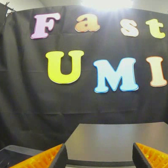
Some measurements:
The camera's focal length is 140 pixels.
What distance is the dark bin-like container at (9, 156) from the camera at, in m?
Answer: 0.552 meters
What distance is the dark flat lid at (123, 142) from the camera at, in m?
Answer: 0.359 meters
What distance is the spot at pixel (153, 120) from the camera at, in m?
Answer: 0.987 meters
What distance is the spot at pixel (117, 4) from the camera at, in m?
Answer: 2.507 meters
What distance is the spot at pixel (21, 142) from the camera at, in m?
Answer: 0.969 meters
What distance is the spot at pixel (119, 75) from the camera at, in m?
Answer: 1.079 meters
